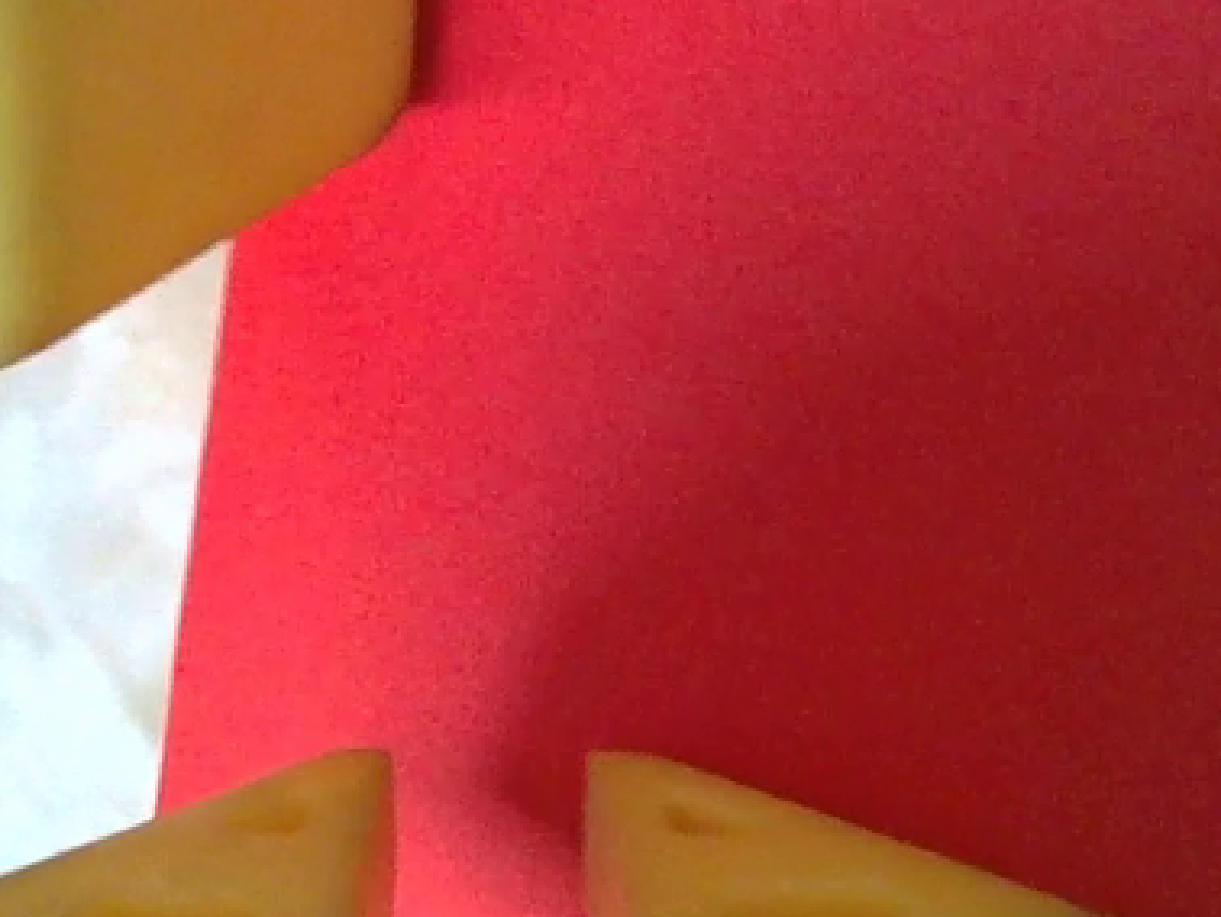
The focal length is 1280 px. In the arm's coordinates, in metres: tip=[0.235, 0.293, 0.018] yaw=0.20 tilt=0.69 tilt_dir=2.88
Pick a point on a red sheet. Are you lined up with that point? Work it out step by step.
Red sheet: pixel (896, 356)
Spot straight below the gripper: (560, 767)
Error right in the picture ≈ 0.025 m
Error up in the picture ≈ 0.036 m
Picture right, in the arm's axes = (cos(yaw), sin(yaw)) = (cos(0.20), sin(0.20)) = (0.980, 0.199)
Picture up, in the arm's axes = (-sin(yaw), cos(yaw)) = (-0.199, 0.980)
Move = error right × picture right + error up × picture up = 0.025 × (0.980, 0.199) + 0.036 × (-0.199, 0.980) = (0.017, 0.040) m
Goal = tip + move = (0.235, 0.293) + (0.017, 0.040) = (0.252, 0.333) m
Length of the move = √(0.017² + 0.040²) = 0.043 m
Lined up (within 0.02 m)? 0.043 ≥ 0.02, so no
